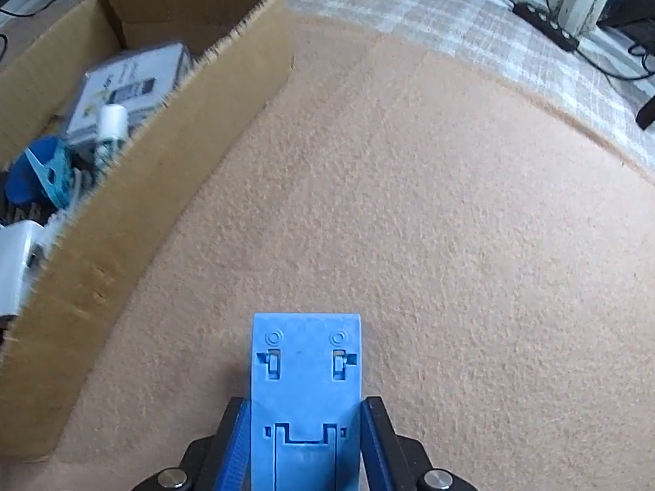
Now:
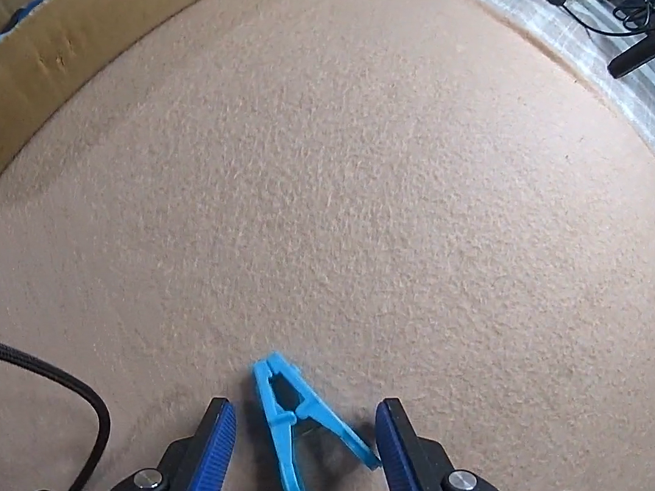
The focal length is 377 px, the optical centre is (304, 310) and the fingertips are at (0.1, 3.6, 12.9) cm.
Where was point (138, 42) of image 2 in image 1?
[174, 228]
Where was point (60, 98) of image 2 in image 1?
[107, 326]
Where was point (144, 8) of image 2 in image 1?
[173, 191]
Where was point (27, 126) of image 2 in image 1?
[81, 370]
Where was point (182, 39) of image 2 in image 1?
[230, 221]
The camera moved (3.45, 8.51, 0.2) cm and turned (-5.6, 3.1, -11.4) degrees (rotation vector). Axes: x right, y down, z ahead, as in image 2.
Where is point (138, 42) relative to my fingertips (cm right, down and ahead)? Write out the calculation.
Same point in image 1: (174, 228)
Lens distortion: too large to triangulate
Depth by eye ~ 15.8 cm
Right of the camera ~ -9.4 cm
Down from the camera ~ -15.3 cm
Offset = (right, down, depth) - fingertips = (-9.4, -15.3, 15.8) - (0.1, 3.6, 12.9) = (-9.5, -18.9, 2.9) cm
If I closed now, would that point be between the fingertips? no
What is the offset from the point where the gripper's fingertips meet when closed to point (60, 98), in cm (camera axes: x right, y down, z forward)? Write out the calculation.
Same point in image 1: (107, 326)
Lens distortion: too large to triangulate
Depth by eye ~ 14.1 cm
Right of the camera ~ -12.6 cm
Down from the camera ~ -11.0 cm
Offset = (right, down, depth) - fingertips = (-12.6, -11.0, 14.1) - (0.1, 3.6, 12.9) = (-12.7, -14.6, 1.2) cm
If I closed now, would that point be between the fingertips? no
